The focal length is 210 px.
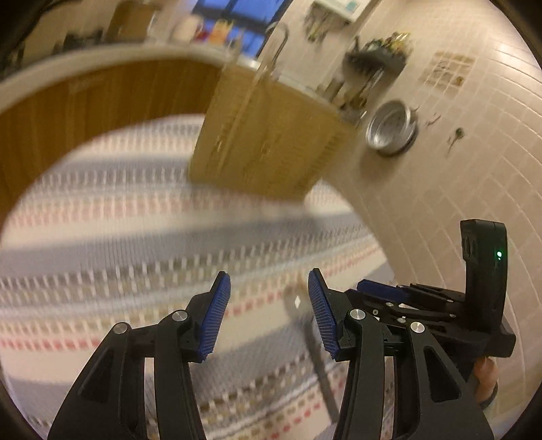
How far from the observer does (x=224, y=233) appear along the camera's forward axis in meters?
0.226

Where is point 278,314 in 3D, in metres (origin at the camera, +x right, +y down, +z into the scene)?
(0.007, 0.089, 0.194)

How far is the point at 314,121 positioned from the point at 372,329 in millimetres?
215

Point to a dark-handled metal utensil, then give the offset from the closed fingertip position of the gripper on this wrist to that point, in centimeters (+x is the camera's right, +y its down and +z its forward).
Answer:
(318, 359), offset (4.9, 10.2, 4.7)

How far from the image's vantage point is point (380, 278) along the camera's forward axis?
320 mm

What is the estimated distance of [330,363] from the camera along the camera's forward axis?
178 millimetres

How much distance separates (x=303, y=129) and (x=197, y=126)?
0.227m

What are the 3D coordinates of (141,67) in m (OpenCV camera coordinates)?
(-0.475, -0.576, 0.486)

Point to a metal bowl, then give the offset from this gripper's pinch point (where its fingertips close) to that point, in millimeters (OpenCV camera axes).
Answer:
[391,127], offset (544, -475, 624)

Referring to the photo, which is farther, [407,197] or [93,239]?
[407,197]

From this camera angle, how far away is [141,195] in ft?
0.652

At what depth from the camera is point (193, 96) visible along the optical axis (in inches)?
37.71

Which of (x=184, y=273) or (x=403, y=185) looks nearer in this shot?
(x=184, y=273)

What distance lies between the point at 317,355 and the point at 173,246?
18.1 cm

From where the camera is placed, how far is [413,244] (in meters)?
0.541

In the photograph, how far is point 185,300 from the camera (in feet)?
0.522

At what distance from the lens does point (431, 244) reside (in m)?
0.481

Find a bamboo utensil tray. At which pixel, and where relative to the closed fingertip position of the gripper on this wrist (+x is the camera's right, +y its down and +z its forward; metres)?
(268, 142), offset (-0.004, -0.129, 0.096)

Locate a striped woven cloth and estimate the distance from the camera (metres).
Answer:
(136, 237), 0.169 metres

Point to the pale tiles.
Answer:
(457,176)

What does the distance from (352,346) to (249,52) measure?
1825mm

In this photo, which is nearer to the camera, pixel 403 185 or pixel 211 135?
pixel 211 135
